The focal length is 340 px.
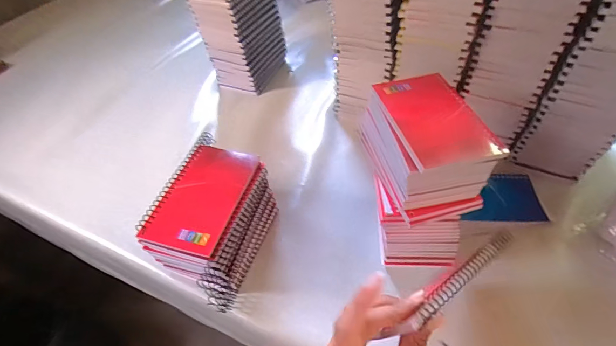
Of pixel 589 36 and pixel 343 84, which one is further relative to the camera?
pixel 343 84

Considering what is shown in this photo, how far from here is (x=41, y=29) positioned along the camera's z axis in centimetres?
83.8

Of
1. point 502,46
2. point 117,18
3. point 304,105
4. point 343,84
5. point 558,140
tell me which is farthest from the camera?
point 117,18

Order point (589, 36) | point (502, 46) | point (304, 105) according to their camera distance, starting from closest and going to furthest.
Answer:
point (589, 36) → point (502, 46) → point (304, 105)

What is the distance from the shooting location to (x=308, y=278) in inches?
16.16

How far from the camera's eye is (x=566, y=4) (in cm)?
33.7

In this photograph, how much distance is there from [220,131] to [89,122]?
27.0 cm

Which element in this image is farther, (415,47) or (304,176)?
(304,176)

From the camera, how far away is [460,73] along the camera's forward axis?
17.08 inches

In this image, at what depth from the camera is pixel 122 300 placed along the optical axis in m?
1.027

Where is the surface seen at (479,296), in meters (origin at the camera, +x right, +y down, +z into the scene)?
(0.191, 0.138, 0.380)

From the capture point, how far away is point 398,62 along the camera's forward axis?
466 millimetres

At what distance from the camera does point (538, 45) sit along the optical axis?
37.9 cm

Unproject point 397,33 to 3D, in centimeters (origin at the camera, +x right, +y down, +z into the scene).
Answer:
(11.5, -17.8, 43.6)

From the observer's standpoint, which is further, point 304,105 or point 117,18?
point 117,18

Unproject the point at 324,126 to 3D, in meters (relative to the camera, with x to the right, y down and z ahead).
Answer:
(0.028, -0.080, 0.583)

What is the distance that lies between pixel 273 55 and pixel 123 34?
452 mm

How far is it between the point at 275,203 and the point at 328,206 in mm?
75

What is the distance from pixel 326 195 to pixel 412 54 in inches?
8.69

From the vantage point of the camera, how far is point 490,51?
40.9cm

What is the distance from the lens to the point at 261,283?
0.403 meters

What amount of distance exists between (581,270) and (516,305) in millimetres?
93

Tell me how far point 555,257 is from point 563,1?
279 mm
